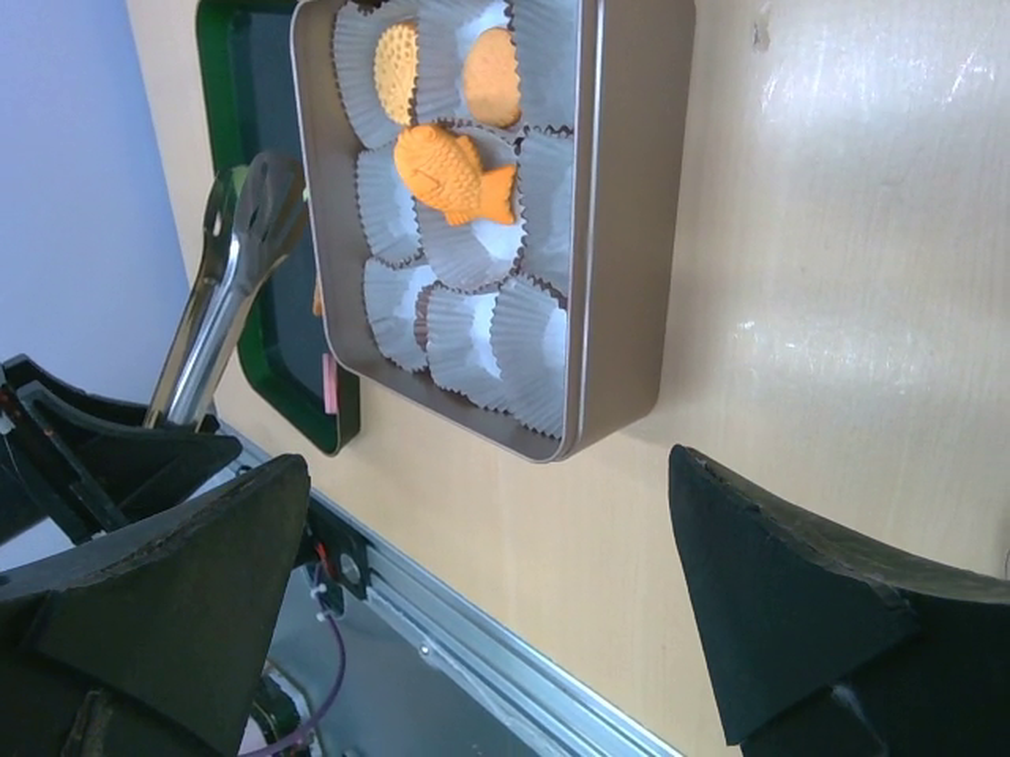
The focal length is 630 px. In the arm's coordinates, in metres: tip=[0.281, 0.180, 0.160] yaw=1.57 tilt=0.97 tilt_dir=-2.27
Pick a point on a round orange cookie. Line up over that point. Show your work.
Round orange cookie: pixel (490, 70)
Going straight down, the gripper lands at: (756, 359)
Gap right in the picture ≈ -0.122 m
Gap up in the picture ≈ 0.111 m
Picture right, in the arm's axes = (cos(yaw), sin(yaw)) = (cos(1.57), sin(1.57)) = (0.001, 1.000)
Picture up, in the arm's axes = (-sin(yaw), cos(yaw)) = (-1.000, 0.001)
Move = gap right * picture right + gap up * picture up = -0.122 * (0.001, 1.000) + 0.111 * (-1.000, 0.001) = (-0.111, -0.122) m
Target = tip + move = (0.281, 0.180) + (-0.111, -0.122) = (0.170, 0.058) m
Length of the move = sqrt((-0.111)^2 + (-0.122)^2) = 0.165 m
Already lined up (within 0.02 m)? 0.165 >= 0.02, so no
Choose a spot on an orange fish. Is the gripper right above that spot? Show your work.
Orange fish: pixel (439, 166)
Going straight down, the gripper lands at: (756, 359)
Gap right in the picture ≈ -0.132 m
Gap up in the picture ≈ 0.071 m
Picture right, in the arm's axes = (cos(yaw), sin(yaw)) = (cos(1.57), sin(1.57)) = (0.001, 1.000)
Picture up, in the arm's axes = (-sin(yaw), cos(yaw)) = (-1.000, 0.001)
Move = gap right * picture right + gap up * picture up = -0.132 * (0.001, 1.000) + 0.071 * (-1.000, 0.001) = (-0.071, -0.132) m
Target = tip + move = (0.281, 0.180) + (-0.071, -0.132) = (0.210, 0.048) m
Length of the move = sqrt((-0.071)^2 + (-0.132)^2) = 0.150 m
Lined up (within 0.02 m)? 0.150 >= 0.02, so no
